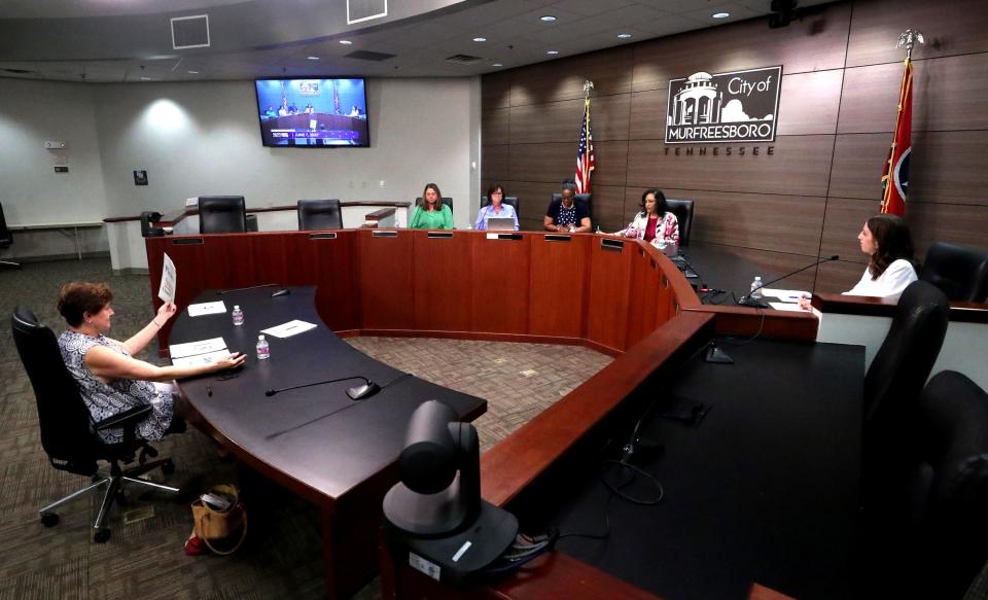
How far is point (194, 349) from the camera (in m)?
2.508
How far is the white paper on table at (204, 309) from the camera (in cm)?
320.7
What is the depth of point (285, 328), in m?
2.826
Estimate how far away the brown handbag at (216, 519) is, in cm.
214.3
